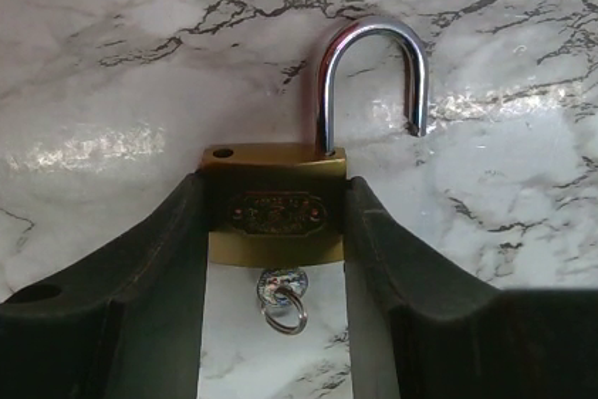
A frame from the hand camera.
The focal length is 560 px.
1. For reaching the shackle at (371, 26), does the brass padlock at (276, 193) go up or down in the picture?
Up
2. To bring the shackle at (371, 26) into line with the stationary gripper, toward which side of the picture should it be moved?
Left
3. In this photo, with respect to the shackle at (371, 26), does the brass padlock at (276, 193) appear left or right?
Left
